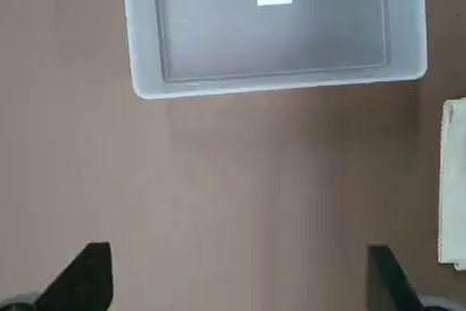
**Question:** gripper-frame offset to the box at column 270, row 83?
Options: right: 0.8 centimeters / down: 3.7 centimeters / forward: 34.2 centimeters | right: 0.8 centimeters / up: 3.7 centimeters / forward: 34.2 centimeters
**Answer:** right: 0.8 centimeters / up: 3.7 centimeters / forward: 34.2 centimeters

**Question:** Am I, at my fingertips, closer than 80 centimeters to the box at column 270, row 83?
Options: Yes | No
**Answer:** Yes

